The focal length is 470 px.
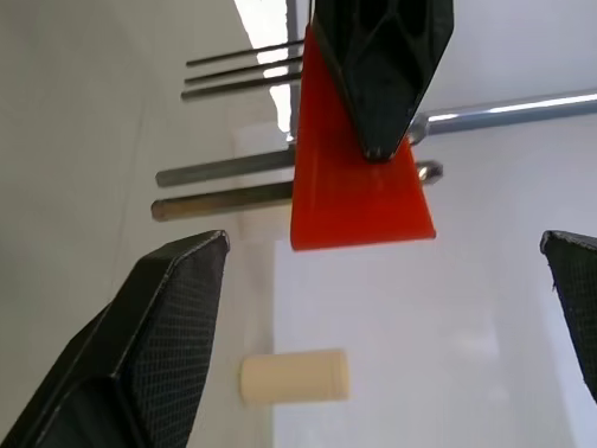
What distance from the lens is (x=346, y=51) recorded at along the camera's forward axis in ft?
0.334

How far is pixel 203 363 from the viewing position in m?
0.088

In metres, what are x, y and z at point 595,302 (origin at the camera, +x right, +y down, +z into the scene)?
(0.053, 0.014, 0.081)

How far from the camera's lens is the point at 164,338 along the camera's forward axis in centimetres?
6.9

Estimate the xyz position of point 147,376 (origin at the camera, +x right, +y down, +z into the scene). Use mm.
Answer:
(-20, 20, 64)

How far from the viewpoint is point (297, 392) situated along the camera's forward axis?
515 millimetres

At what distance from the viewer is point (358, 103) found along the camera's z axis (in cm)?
10.1

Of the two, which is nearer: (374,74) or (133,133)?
(374,74)

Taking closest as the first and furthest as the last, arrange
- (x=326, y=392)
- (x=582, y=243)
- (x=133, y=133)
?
(x=582, y=243) < (x=133, y=133) < (x=326, y=392)

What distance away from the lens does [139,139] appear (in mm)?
355

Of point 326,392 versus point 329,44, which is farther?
point 326,392

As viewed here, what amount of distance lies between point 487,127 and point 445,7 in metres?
0.993

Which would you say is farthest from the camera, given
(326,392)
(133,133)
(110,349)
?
(326,392)

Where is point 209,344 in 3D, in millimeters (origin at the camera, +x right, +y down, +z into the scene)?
(-17, 23, 92)

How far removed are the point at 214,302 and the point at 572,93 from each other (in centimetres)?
111.3

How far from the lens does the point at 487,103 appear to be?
1.016 m

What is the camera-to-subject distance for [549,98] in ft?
3.207

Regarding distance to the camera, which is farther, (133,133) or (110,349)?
(133,133)

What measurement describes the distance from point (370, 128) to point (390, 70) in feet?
0.044

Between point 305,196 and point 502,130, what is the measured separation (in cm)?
100.2

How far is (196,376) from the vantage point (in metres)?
0.083

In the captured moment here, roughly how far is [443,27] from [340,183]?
40mm
